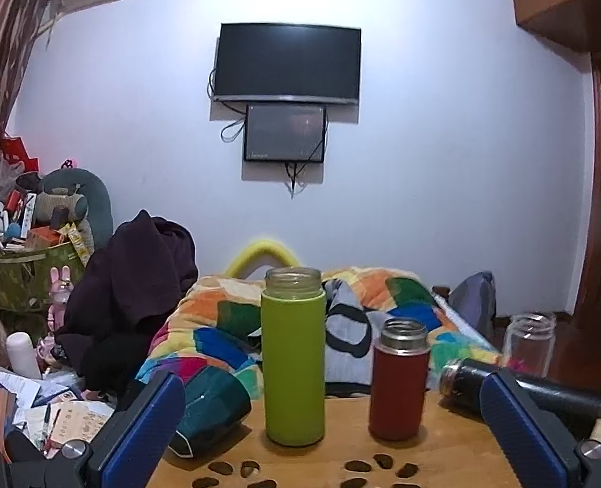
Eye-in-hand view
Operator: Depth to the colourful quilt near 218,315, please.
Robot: 882 mm
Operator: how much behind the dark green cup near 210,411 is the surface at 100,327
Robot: 583 mm
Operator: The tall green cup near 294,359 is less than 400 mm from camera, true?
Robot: yes
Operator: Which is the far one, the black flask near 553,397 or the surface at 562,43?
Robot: the surface at 562,43
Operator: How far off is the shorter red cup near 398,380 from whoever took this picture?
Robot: 324 mm
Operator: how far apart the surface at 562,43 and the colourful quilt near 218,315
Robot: 2776 mm
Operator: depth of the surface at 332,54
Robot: 1681 mm
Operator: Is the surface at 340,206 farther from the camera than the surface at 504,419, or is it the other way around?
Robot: the surface at 340,206
